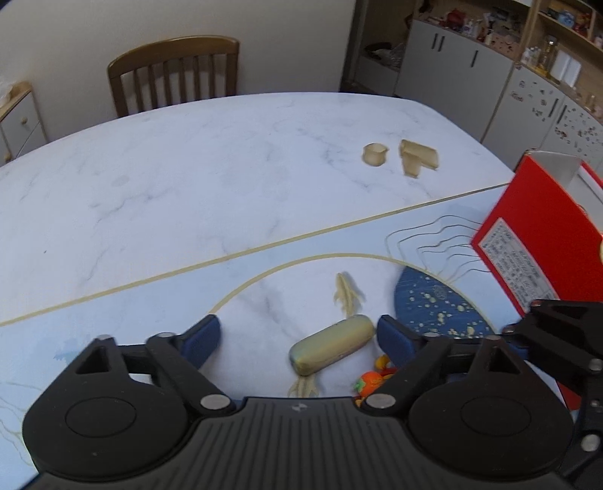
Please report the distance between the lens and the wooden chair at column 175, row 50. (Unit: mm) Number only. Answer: 690
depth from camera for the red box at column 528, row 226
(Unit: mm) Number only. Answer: 174
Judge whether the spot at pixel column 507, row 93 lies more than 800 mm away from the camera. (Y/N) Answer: Y
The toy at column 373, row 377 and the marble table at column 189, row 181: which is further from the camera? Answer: marble table
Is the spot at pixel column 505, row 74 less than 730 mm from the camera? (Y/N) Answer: N
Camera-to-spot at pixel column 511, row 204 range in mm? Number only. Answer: 185
